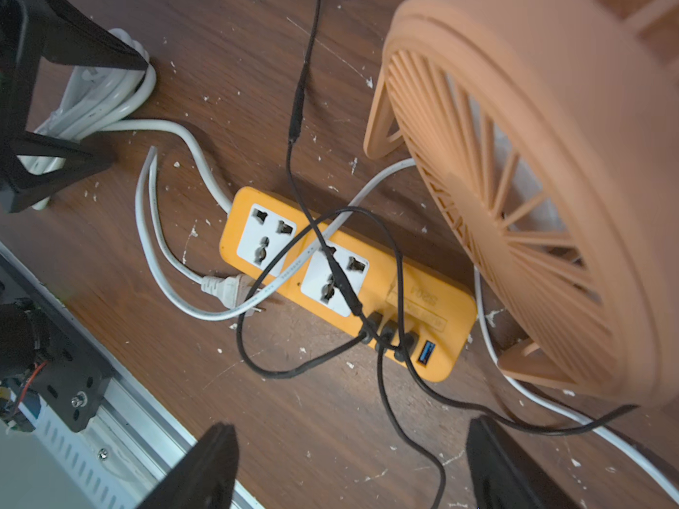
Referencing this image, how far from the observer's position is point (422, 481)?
0.206 meters

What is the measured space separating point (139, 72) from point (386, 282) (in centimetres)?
23.5

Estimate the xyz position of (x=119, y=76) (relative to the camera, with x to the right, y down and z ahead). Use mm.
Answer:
(-163, -123, 239)

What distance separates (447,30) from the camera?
68 mm

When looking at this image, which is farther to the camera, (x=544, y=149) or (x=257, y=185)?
(x=257, y=185)

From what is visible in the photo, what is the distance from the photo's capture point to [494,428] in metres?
0.083

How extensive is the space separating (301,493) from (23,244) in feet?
1.137

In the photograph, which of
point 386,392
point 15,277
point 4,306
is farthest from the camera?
point 15,277

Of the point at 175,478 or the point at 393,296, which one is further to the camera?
the point at 393,296

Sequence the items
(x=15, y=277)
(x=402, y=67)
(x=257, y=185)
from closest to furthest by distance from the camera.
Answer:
1. (x=402, y=67)
2. (x=257, y=185)
3. (x=15, y=277)

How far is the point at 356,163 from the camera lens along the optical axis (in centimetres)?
21.2

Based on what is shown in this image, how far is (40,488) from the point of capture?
1.065 ft

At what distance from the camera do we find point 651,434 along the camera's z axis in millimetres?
168

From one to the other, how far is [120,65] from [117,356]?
8.71 inches

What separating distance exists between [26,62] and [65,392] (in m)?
0.263

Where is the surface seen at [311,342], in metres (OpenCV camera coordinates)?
(-0.019, 0.057, 0.226)

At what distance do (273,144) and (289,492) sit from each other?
0.235 meters

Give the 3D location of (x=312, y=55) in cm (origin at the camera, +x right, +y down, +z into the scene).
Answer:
(-1.8, -12.5, 21.8)

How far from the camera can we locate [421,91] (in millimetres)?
90

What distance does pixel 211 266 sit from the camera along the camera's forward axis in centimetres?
25.0

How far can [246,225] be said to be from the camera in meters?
0.200

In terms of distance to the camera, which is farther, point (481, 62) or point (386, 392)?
point (386, 392)

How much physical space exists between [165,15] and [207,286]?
0.669ft
